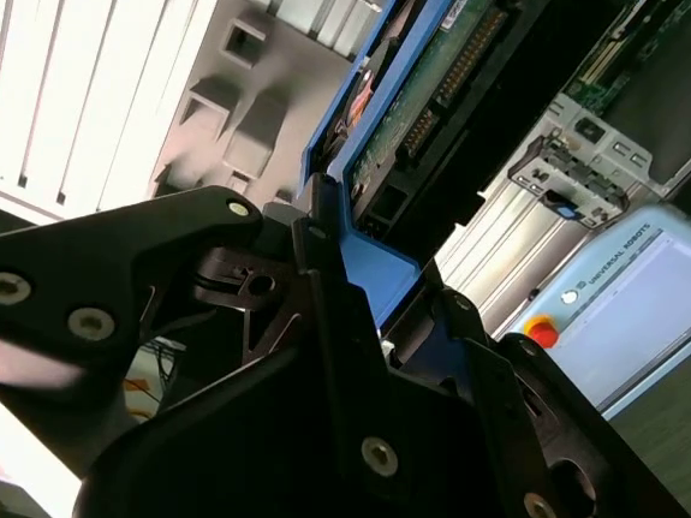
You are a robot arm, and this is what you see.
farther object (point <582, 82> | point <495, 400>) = point <582, 82>
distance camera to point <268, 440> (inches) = 3
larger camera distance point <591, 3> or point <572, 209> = point <572, 209>
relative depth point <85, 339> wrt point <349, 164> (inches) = -4
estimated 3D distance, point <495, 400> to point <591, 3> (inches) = 4
